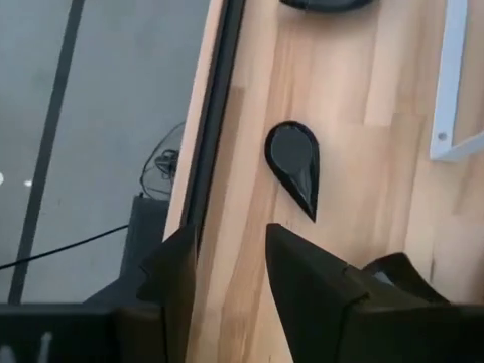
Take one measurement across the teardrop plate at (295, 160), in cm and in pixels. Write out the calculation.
Physical size ≈ 4.1 cm
Edge pixels: (272, 171), (319, 171)
Apparent size = 319 - 272 = 47 px
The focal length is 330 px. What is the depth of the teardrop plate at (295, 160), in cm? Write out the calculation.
Distance = focal length × physical size / apparent size = 330 × 4.1 / 47 = 28.8 cm
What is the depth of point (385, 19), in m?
0.303
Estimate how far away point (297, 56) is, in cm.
32.2
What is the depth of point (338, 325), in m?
0.061
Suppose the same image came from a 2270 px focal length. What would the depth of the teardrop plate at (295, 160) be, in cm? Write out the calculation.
Distance = focal length × physical size / apparent size = 2270 × 4.1 / 47 = 198.0 cm
